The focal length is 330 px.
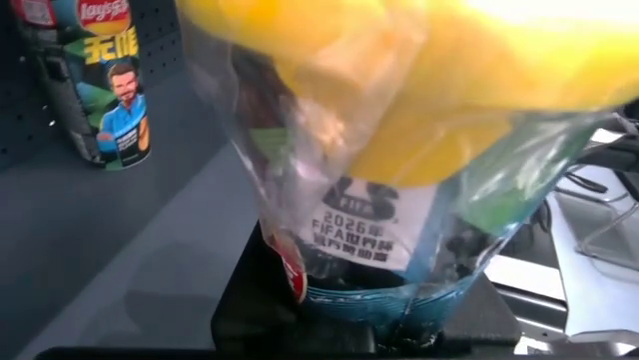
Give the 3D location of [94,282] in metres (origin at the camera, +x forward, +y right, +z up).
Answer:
(0.259, -0.182, -0.080)

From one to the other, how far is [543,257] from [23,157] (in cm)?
65.6

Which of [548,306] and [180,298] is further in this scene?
[548,306]

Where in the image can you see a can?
(379, 249)

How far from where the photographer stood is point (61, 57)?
25.2 centimetres

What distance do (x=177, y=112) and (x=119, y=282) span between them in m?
0.252

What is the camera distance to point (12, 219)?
281 mm

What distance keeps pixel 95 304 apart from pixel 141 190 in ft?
0.398

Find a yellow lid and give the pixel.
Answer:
(428, 60)

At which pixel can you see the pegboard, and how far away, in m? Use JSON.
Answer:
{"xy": [158, 36], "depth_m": 0.455}

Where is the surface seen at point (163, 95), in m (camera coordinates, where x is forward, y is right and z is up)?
(0.464, -0.226, 0.122)

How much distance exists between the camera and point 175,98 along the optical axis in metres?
0.465

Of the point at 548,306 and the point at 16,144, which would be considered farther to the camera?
the point at 548,306

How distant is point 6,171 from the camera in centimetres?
31.2

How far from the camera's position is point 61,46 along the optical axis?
248mm

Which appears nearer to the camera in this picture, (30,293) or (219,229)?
(30,293)

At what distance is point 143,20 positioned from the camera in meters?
0.417

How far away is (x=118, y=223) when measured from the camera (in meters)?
0.302

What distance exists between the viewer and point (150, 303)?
0.257 m

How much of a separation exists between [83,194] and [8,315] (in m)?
0.118

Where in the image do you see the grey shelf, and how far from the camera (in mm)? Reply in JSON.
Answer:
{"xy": [121, 261], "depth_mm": 276}
